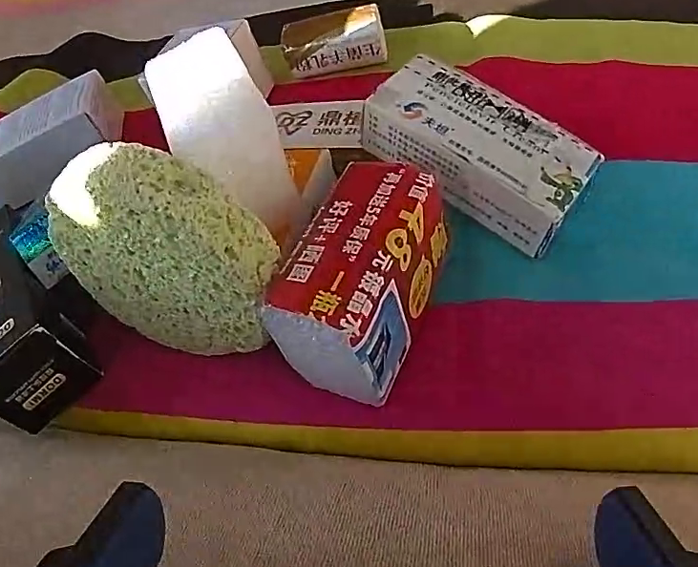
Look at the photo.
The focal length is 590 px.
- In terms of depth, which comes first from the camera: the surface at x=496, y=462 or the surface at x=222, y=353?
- the surface at x=496, y=462
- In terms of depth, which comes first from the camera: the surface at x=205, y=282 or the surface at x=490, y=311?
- the surface at x=205, y=282
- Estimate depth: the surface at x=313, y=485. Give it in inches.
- 6.1 inches
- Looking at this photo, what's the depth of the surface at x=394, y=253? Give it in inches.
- 5.8 inches
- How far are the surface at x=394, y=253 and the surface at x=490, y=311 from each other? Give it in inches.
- 1.8 inches
